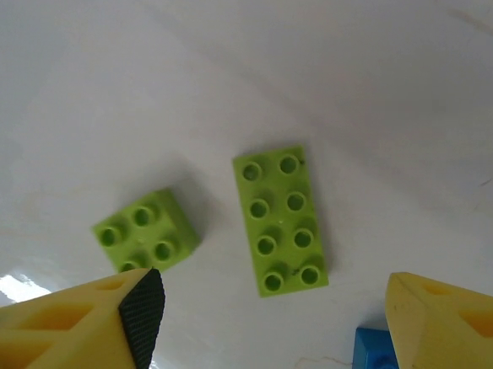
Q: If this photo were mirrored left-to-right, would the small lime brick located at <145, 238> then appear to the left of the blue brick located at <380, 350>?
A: no
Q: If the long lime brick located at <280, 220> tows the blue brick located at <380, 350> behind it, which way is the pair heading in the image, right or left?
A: left
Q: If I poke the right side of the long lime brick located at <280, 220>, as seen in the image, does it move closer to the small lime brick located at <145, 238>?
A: yes
